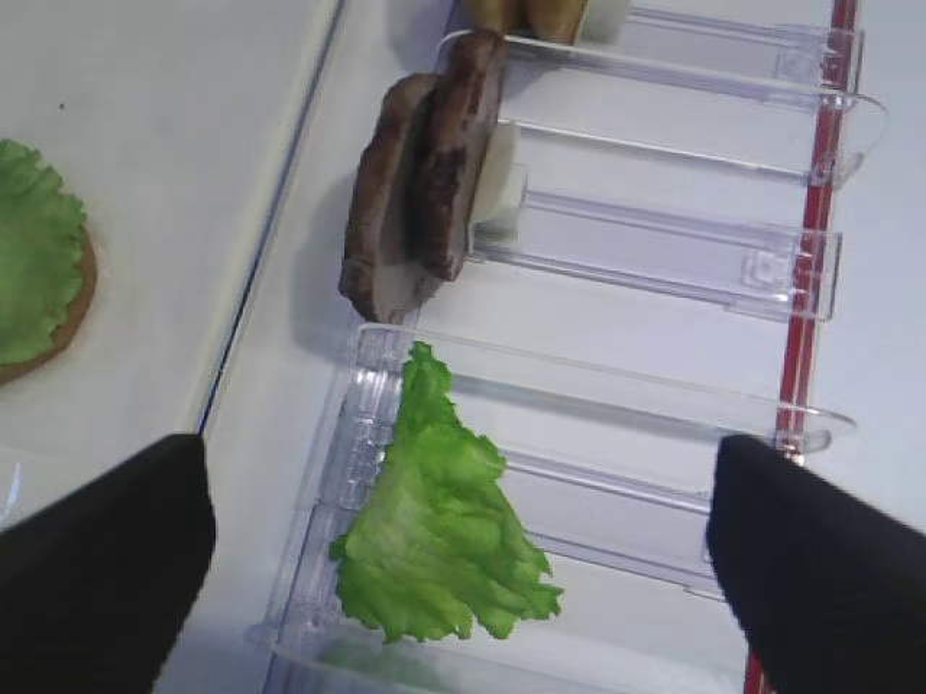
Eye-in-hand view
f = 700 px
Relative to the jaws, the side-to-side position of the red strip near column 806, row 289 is 143 mm to the right.
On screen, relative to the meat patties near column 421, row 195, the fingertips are lower.
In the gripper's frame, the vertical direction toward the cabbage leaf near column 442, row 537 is down.
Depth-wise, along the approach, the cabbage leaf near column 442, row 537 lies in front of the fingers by 76 mm.
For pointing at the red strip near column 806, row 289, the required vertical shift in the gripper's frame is down.
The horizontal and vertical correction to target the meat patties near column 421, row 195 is 14 mm to the left and 30 mm up.
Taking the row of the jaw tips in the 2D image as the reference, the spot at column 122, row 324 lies above it.
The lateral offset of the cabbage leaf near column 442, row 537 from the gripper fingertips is 7 mm to the left.
